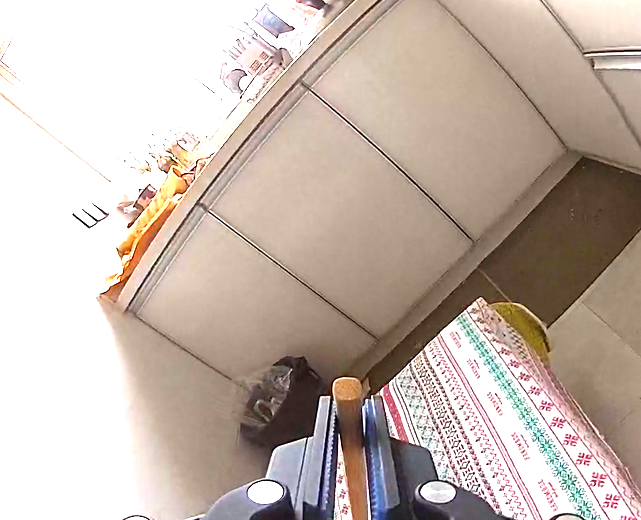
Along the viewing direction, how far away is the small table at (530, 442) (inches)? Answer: The small table at (530, 442) is at a depth of 14.3 inches.
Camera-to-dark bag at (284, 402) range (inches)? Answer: Seen from the camera, the dark bag at (284, 402) lies at a depth of 38.7 inches.
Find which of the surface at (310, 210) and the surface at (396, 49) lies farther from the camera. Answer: Checking the surface at (310, 210) against the surface at (396, 49), the farther from the camera turns out to be the surface at (310, 210).
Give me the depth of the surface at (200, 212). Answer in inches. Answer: From the lens, the surface at (200, 212) is about 41.7 inches away.
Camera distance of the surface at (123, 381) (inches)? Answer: The depth of the surface at (123, 381) is 36.5 inches.
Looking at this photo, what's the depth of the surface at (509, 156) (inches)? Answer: The estimated depth of the surface at (509, 156) from the camera is 40.9 inches.
